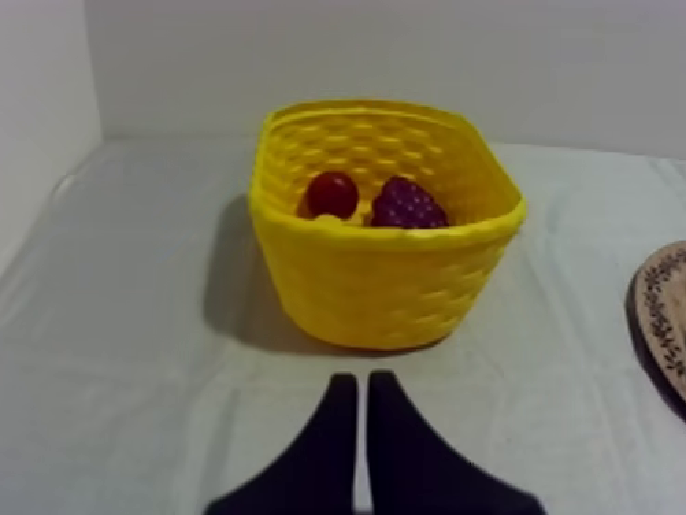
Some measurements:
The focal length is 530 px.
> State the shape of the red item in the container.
Round, like a ball
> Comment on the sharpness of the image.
Slightly soft and blurry
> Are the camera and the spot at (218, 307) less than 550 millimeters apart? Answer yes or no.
Yes
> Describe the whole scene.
A yellow woven-look basket holding a round red item and a dark purple bunch resembling grapes sits on a pale covered surface. Part of a round brown patterned object shows at the right edge, and two dark gripper fingers reach in from the bottom. A plain light wall stands behind.
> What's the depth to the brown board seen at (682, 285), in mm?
About 417 millimeters
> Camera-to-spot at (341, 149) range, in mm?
About 500 millimeters
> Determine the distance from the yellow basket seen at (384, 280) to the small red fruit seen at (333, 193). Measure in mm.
About 176 millimeters
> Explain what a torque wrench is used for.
It tightens a bolt or nut to a specific torque.
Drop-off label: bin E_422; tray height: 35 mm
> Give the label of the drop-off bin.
E_422
